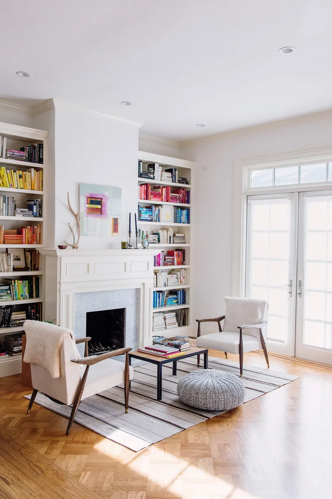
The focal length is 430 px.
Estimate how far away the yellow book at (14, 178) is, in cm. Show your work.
Endpoints: (13, 170), (16, 188)
Real size ≈ 20.2 cm
Size in the image = √((16 − 13)² + (188 − 170)²) = 18 px
Depth = focal length × real size / size in the image = 430 × 20.2 / 18 = 482.6 cm
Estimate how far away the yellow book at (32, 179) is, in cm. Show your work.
Endpoints: (32, 168), (33, 190)
Real size ≈ 24.9 cm
Size in the image = √((33 − 32)² + (190 − 168)²) = 22 px
Depth = focal length × real size / size in the image = 430 × 24.9 / 22 = 486.7 cm
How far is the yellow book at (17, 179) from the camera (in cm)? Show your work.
Endpoints: (16, 170), (17, 188)
Real size ≈ 20.1 cm
Size in the image = √((17 − 16)² + (188 − 170)²) = 18 px
Depth = focal length × real size / size in the image = 430 × 20.1 / 18 = 480.2 cm
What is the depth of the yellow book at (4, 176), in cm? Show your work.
Endpoints: (4, 166), (4, 187)
Real size ≈ 22.4 cm
Size in the image = 187 − 166 = 21 px
Depth = focal length × real size / size in the image = 430 × 22.4 / 21 = 458.7 cm
